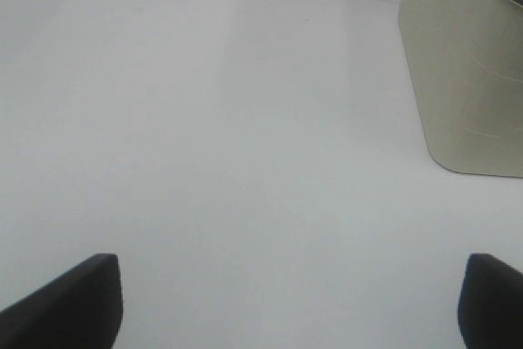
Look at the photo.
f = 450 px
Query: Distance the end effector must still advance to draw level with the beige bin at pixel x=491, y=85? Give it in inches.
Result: 10.9 in.
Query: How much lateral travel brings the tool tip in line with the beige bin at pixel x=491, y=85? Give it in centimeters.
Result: 17.2 cm right.
